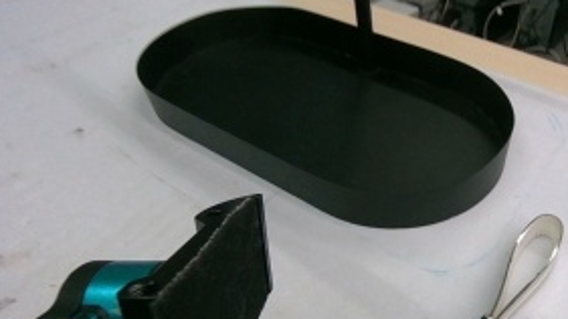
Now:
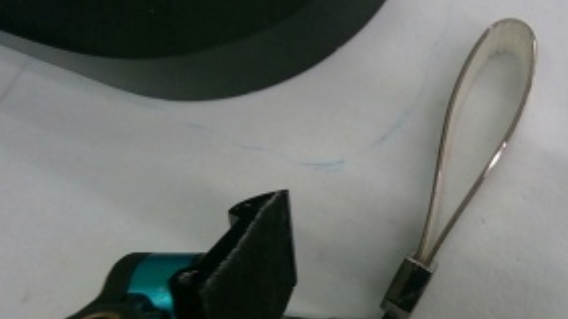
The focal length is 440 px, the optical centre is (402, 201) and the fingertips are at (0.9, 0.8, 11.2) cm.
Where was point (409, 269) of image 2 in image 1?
out of view
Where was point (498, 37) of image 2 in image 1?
[541, 224]
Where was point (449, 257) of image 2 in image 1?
out of view
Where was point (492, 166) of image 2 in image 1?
[536, 281]
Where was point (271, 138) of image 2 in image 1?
[407, 252]
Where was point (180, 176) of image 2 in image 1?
[349, 261]
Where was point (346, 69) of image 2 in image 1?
[454, 228]
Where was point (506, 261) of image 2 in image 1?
out of view
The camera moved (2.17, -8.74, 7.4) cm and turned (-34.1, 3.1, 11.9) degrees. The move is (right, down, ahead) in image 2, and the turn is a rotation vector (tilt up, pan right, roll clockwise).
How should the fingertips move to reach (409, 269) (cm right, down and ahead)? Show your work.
Match in image 1: out of view, so can't triangulate
Depth by eye ≈ 11.7 cm
Right of the camera = (x - centre x) × depth / focal length = (409 - 402) × 11.7 / 440 = 0.2 cm
Down from the camera = (y - centre y) × depth / focal length = (269 - 201) × 11.7 / 440 = 1.8 cm
From the fingertips = (right, down, depth) - fingertips = (0.2, 1.8, 11.7) - (0.9, 0.8, 11.2) = (-0.7, 1.0, 0.5) cm
Would the fingertips close on that exact spot? maybe
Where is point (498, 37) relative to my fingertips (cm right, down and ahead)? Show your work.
Match in image 1: (541, 224)
Lens distortion: small
Without the rotation = (541, 224) rotated by (34.1, -3.1, -11.9) degrees = (509, -95)
Disparity in y = -95 - 37 = -132 px
Pixels from centre = -95 - 201 = -296 px
Depth = (focal length × move down - pixels from centre × move ahead) / disparity = (440 × (-8.74) - (-296) × 7.4) / (-132) = (-3845.6 - (-2190.4)) / (-132) = -1655.2 / (-132) = 12.5 cm
Right of the camera = (x - centre x) × depth / focal length = (498 - 402) × 12.5 / 440 = 2.7 cm
Down from the camera = (y - centre y) × depth / focal length = (37 - 201) × 12.5 / 440 = -4.7 cm
From the fingertips = (right, down, depth) - fingertips = (2.7, -4.7, 12.5) - (0.9, 0.8, 11.2) = (1.8, -5.5, 1.3) cm
Would the fingertips close on that exact spot? no
